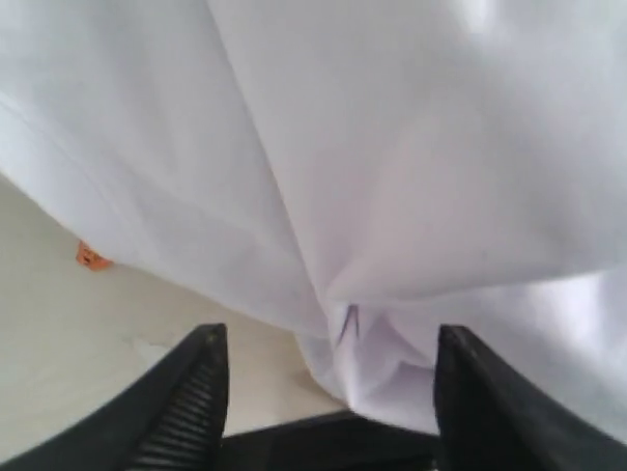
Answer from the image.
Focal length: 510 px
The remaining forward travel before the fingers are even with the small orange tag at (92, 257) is 4.9 inches.
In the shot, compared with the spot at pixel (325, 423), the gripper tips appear higher.
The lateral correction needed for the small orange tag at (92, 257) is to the left.
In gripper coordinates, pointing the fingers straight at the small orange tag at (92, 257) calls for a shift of 4.5 inches to the left and 1.1 inches down.
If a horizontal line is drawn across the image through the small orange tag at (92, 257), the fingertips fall below it.
